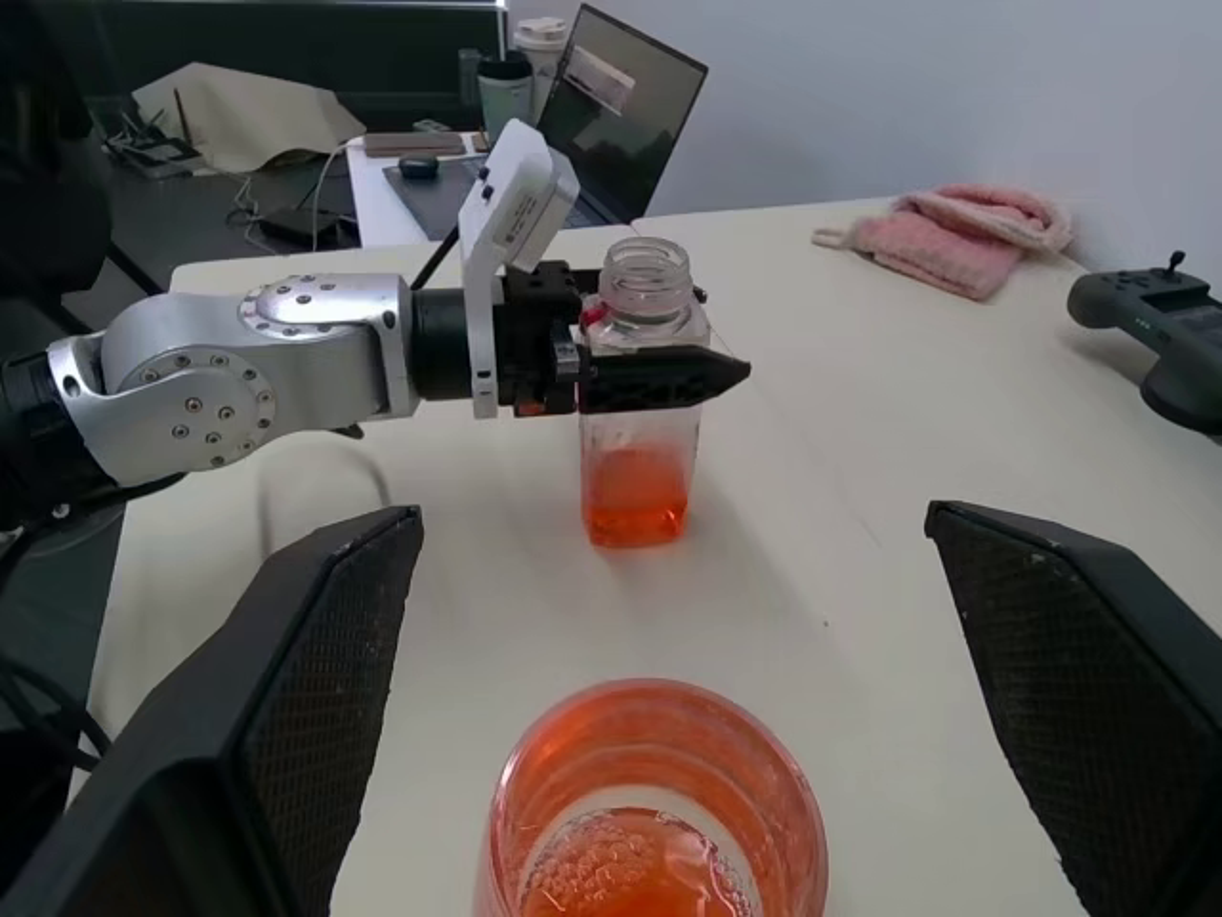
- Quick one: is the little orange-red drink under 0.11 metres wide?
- yep
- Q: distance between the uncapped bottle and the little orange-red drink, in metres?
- distance from the uncapped bottle to the little orange-red drink is roughly 0.053 metres
